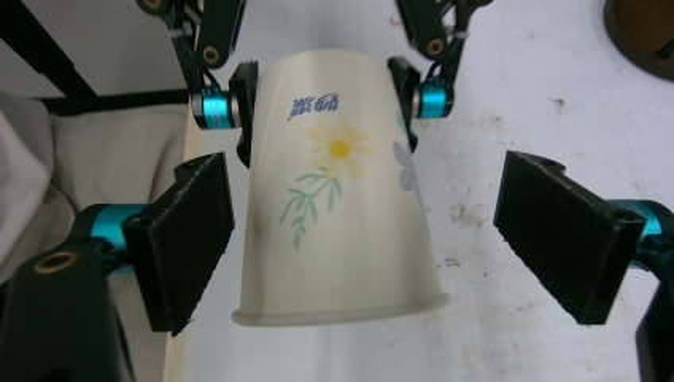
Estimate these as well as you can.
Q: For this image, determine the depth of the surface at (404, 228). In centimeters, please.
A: 10cm
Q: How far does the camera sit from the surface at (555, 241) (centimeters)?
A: 8cm
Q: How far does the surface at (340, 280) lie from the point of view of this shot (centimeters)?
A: 9cm
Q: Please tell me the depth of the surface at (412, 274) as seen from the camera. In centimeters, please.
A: 9cm
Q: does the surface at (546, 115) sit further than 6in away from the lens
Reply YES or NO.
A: YES
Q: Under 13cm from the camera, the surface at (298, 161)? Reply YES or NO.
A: YES
